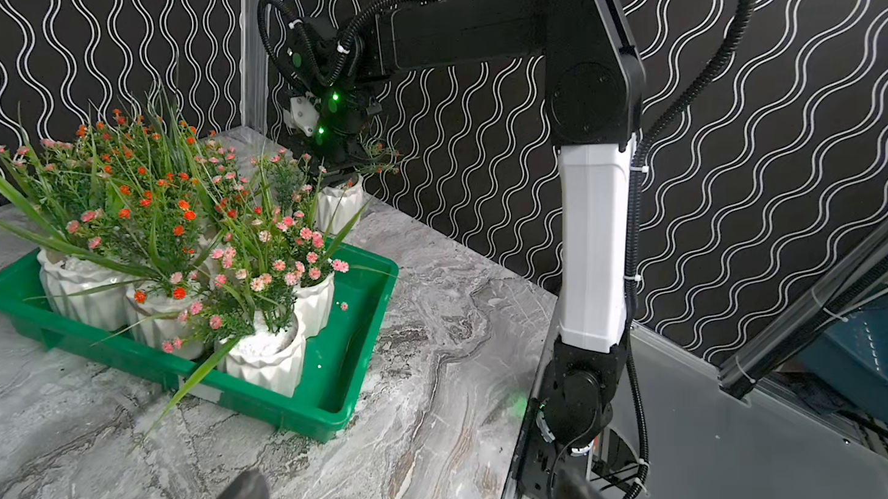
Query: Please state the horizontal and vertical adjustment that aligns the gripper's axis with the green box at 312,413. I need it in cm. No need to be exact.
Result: left 9 cm / down 20 cm
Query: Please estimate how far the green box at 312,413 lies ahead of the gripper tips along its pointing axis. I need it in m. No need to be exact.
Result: 0.22 m
